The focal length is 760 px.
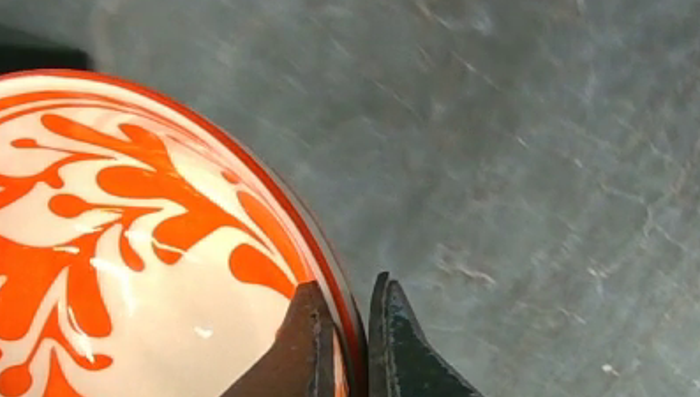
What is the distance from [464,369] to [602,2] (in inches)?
5.21

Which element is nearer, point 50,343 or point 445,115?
point 50,343

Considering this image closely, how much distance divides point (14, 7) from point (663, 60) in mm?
266

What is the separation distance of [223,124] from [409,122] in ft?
0.25

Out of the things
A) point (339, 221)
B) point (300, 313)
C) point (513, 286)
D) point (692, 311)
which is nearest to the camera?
point (300, 313)

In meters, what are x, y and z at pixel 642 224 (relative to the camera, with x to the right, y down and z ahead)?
(0.095, 0.009, 0.244)

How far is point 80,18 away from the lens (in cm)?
32.3

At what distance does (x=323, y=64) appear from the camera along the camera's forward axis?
0.28 meters

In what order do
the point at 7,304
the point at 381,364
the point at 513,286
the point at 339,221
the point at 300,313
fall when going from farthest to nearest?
1. the point at 339,221
2. the point at 513,286
3. the point at 7,304
4. the point at 300,313
5. the point at 381,364

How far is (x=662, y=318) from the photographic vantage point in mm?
243

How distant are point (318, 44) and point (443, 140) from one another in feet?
0.20

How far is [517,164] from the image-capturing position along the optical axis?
25.9cm

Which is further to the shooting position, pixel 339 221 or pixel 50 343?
pixel 339 221

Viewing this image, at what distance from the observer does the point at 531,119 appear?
25.7 centimetres

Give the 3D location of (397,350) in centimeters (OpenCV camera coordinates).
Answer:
(0.7, 2.1, 10.4)

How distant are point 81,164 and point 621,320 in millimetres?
176

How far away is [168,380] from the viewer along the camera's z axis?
0.574 feet

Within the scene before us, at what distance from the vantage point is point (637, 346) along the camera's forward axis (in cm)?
24.5

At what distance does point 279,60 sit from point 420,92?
0.06 meters

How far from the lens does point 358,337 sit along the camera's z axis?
0.380ft

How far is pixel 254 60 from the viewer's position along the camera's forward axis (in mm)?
294

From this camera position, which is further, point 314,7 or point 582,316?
point 314,7

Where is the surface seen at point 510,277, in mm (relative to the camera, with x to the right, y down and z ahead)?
(55, 27, 260)
